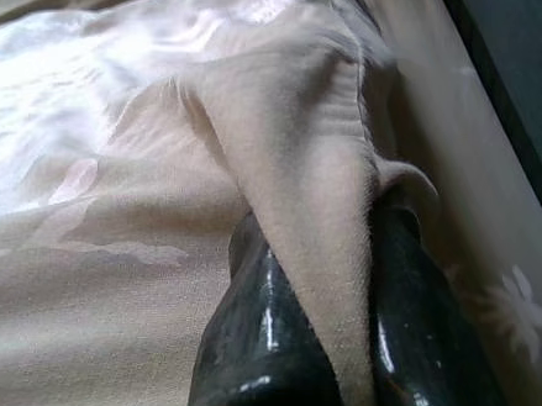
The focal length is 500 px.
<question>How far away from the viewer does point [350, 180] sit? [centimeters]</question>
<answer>7.1 cm</answer>
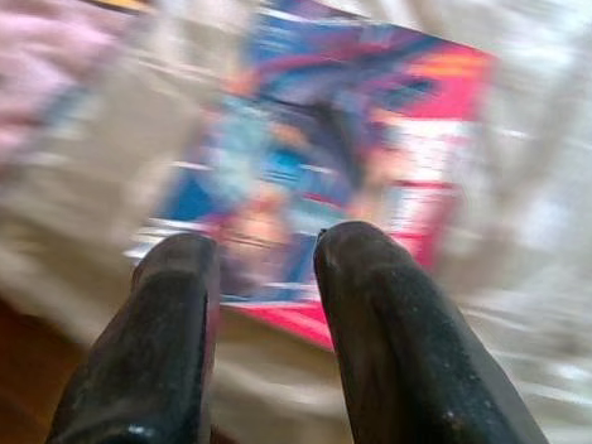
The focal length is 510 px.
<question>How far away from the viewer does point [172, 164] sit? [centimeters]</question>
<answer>29.3 cm</answer>
